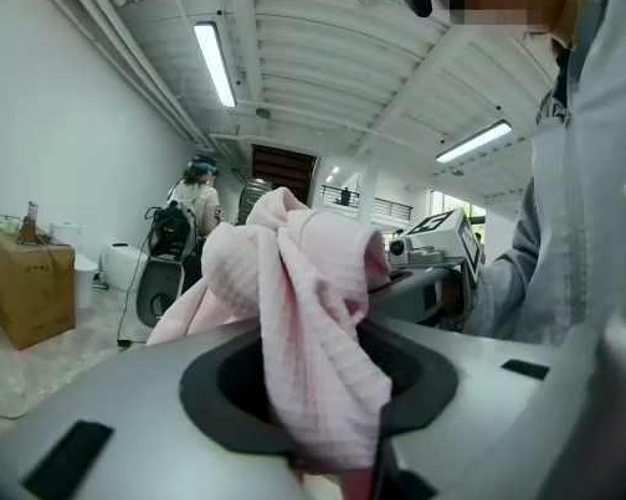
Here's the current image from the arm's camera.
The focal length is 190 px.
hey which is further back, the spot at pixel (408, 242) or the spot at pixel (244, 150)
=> spot at pixel (244, 150)
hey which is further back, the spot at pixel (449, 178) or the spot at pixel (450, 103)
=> spot at pixel (449, 178)
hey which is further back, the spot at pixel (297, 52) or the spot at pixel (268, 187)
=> spot at pixel (268, 187)
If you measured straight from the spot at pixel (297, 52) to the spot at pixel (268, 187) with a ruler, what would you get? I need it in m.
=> 2.19
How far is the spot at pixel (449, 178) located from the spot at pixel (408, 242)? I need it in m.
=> 4.43
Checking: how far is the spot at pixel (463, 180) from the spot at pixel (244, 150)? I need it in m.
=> 4.75
